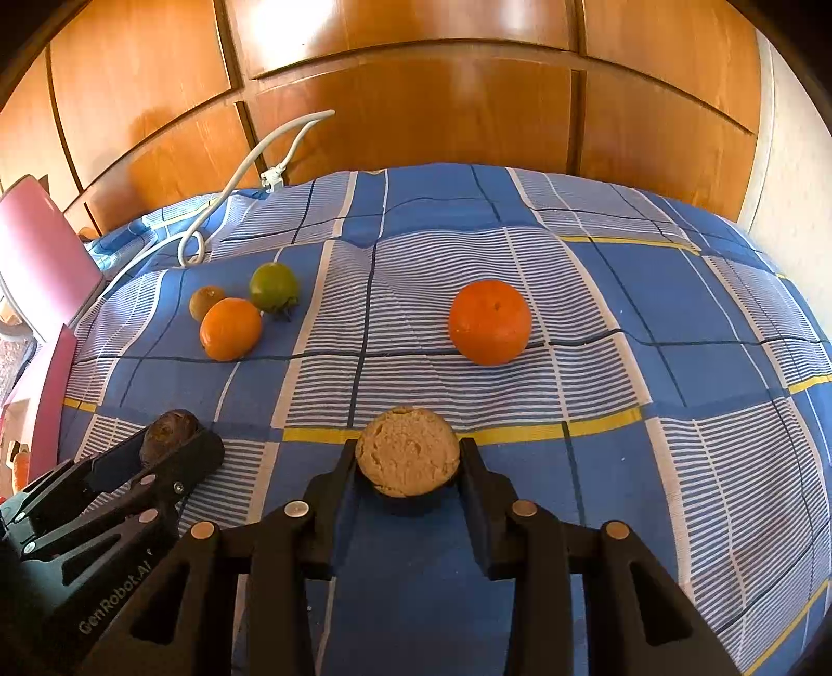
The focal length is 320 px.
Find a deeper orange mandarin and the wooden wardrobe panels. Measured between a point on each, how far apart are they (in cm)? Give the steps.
Deeper orange mandarin: at (490, 321), depth: about 13.0 cm
Wooden wardrobe panels: at (416, 104), depth: about 26.6 cm
Difference across the image: about 26.7 cm
Depth difference = 26.6 - 13.0 = 13.6 cm
Distance = sqrt(difference across the image^2 + depth difference^2) = sqrt(26.7^2 + 13.6^2) = 30.0 cm
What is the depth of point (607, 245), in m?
0.203
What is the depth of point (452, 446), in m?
0.104
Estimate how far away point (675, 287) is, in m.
0.168
